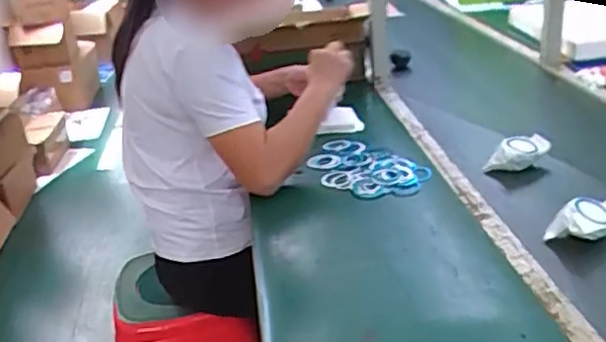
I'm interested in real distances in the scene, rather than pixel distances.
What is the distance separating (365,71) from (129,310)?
30.64 inches

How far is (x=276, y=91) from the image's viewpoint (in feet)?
5.175

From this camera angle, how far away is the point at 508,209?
1169 millimetres

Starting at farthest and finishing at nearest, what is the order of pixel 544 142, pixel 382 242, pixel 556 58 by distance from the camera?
pixel 556 58 → pixel 544 142 → pixel 382 242

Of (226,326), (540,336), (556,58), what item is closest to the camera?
(540,336)

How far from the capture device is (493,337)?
741mm

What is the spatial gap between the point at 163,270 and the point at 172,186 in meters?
0.284

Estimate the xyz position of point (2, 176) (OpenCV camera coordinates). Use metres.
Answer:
(-1.261, 0.023, 2.632)

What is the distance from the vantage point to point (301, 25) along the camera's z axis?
1.722 m

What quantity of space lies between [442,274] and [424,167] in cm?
30.8

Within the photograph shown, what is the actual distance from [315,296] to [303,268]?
0.205 ft

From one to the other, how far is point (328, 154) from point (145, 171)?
14.34 inches

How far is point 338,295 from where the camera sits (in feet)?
2.785

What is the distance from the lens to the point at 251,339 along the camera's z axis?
1284 mm

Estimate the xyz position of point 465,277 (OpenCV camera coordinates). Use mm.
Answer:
(221, 145, 855)

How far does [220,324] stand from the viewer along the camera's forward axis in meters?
1.288

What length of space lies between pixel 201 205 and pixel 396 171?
1.247 feet

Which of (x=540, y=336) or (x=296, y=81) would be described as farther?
(x=296, y=81)

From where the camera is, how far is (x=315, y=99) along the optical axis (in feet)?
3.576

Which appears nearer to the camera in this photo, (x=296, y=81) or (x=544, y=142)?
(x=544, y=142)

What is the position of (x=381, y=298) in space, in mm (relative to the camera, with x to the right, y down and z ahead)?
(105, 169, 835)

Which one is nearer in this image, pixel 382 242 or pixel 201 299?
pixel 382 242

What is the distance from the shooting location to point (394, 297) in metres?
0.832
